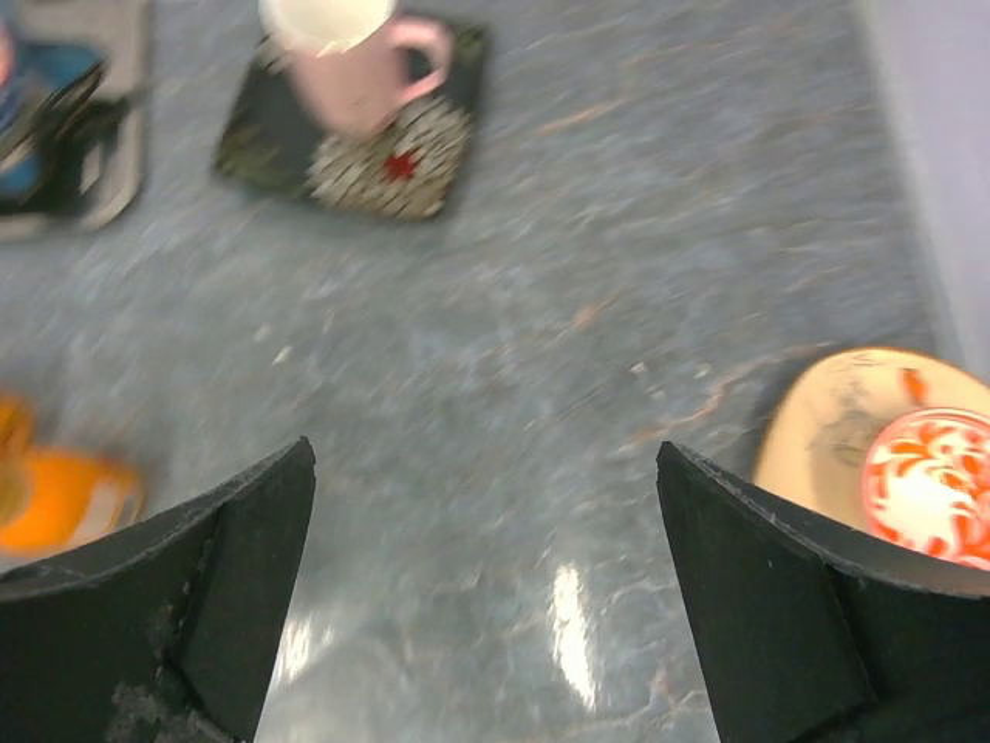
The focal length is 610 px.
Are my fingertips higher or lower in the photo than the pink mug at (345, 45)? Lower.
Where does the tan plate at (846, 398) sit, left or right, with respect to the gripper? right
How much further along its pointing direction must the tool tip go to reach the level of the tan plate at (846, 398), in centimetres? 18.0
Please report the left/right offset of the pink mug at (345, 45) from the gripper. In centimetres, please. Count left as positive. +8.9
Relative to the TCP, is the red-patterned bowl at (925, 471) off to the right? Yes.
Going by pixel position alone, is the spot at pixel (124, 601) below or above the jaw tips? Below.
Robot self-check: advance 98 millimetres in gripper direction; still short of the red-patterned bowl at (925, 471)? Yes.
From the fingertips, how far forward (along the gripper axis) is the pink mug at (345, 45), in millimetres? 326
